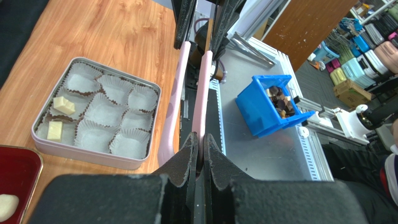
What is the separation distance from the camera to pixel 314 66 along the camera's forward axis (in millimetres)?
3468

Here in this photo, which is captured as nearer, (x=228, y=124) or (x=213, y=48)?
(x=213, y=48)

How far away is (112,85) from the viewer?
1.398ft

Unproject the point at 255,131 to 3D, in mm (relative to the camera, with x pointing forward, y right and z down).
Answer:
(592, 158, 51)

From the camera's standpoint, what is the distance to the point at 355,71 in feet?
10.44

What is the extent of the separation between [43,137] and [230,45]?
649mm

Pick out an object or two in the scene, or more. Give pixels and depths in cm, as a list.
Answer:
- blue bin (261, 109): 56.0 cm
- silver tin (93, 157): 33.9 cm

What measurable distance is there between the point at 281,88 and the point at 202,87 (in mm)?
596

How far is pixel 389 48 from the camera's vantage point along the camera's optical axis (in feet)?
9.43

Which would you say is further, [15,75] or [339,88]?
[339,88]

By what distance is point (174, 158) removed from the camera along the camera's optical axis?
3.75 inches

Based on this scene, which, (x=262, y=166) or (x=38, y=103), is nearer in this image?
(x=38, y=103)

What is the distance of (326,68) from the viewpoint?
144.45 inches

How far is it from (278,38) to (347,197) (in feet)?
8.66

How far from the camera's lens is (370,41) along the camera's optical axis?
10.374 feet

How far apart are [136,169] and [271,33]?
236.7 cm

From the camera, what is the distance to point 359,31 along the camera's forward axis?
3.22 m

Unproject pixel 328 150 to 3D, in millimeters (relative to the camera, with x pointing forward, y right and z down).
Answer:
(1021, 645, 186)
